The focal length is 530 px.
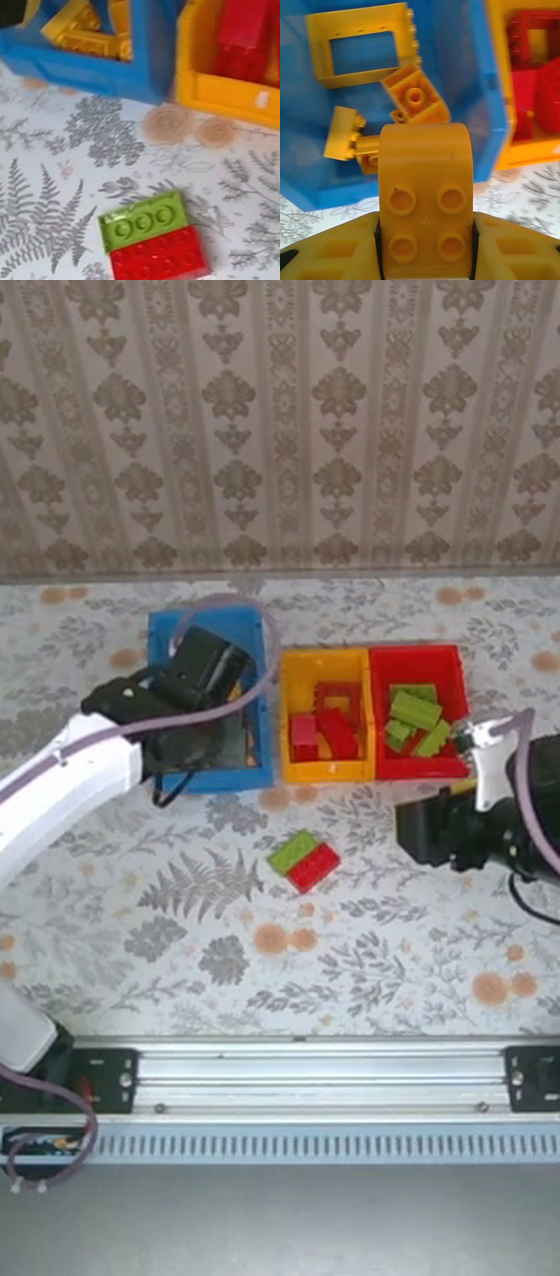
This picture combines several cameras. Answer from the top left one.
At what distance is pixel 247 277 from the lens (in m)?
0.350

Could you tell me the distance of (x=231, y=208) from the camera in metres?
0.376

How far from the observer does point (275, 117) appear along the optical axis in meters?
0.361

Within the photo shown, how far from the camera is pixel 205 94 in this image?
1.259ft

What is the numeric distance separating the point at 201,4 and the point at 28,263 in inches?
9.25

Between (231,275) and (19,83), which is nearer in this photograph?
(231,275)

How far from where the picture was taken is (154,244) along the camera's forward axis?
35.8 centimetres

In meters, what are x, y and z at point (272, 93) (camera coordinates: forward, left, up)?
(0.358, -0.089, 0.031)

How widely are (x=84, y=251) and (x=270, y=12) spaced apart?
223mm

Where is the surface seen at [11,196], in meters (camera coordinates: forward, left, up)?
(0.442, 0.110, -0.048)

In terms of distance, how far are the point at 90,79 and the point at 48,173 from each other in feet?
0.291

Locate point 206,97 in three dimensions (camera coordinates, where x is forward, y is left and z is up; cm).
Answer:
(38.4, -4.8, 3.1)

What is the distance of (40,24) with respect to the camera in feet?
1.556

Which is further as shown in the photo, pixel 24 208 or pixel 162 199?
pixel 24 208

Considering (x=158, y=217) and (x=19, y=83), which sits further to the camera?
(x=19, y=83)

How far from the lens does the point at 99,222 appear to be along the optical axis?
0.389m

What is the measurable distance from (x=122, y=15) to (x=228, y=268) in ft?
0.713

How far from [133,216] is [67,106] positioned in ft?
0.431

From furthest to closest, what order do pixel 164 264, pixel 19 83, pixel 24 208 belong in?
pixel 19 83 → pixel 24 208 → pixel 164 264

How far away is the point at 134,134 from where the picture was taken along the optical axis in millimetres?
431

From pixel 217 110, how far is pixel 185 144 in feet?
0.149

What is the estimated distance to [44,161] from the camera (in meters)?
0.448

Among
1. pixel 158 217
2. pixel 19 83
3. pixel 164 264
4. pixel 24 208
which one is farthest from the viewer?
pixel 19 83
